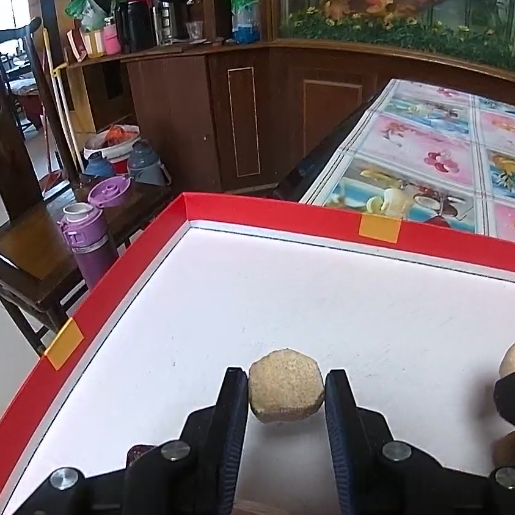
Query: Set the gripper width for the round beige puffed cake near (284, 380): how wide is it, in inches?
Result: I'd estimate 0.9 in.
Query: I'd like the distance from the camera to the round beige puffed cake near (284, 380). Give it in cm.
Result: Depth: 11.3 cm.
